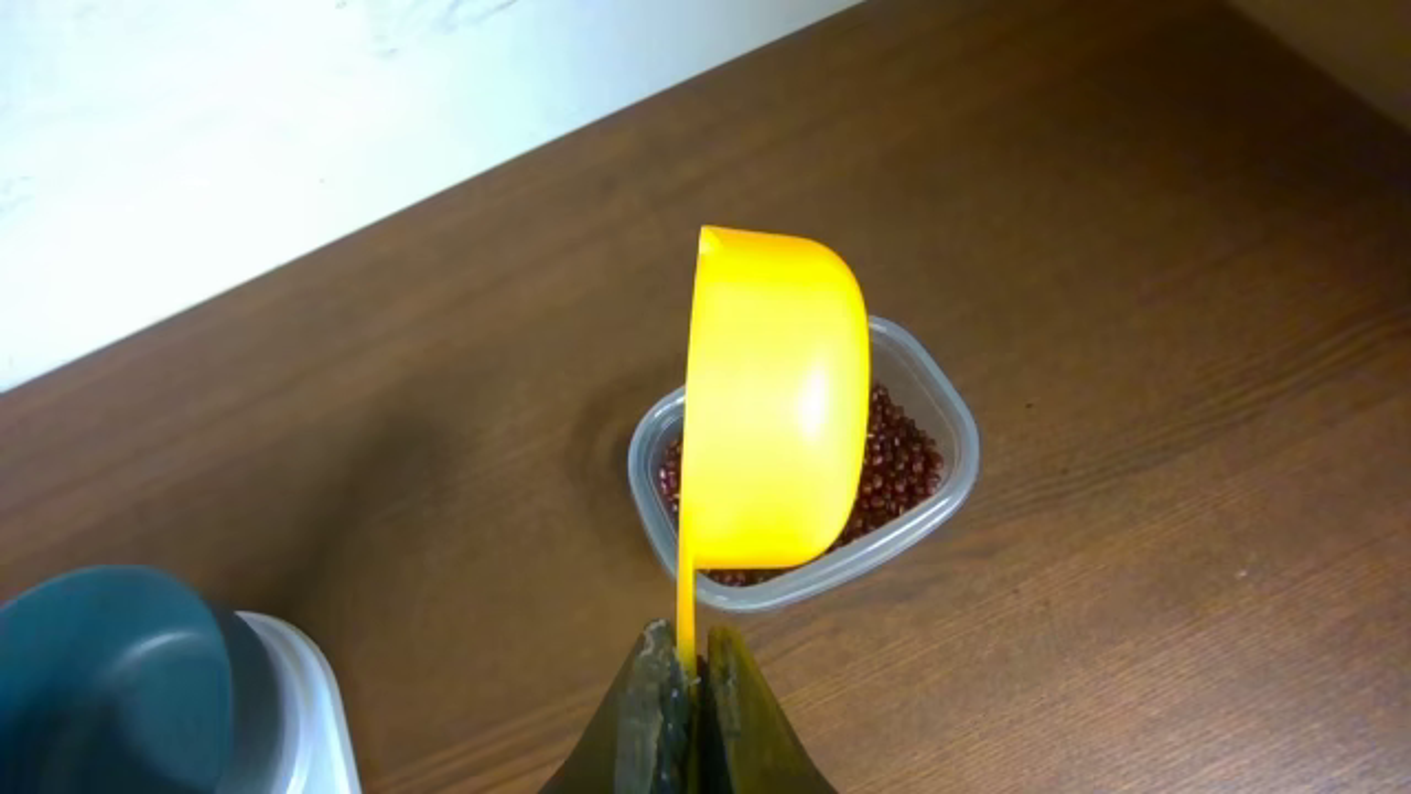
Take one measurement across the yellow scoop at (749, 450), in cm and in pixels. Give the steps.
Real size: about 2.6 cm
Endpoints: (685, 447), (861, 456)
Size in the image = sqrt((861 - 685)^2 + (456 - 447)^2) = 176 px
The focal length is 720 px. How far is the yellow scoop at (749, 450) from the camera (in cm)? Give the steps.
Distance = focal length * real size / size in the image = 720 * 2.6 / 176 = 10.6 cm
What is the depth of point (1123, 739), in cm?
33.4
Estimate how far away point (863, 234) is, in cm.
48.3
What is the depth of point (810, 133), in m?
0.532
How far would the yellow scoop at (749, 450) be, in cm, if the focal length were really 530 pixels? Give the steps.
Distance = focal length * real size / size in the image = 530 * 2.6 / 176 = 7.8 cm
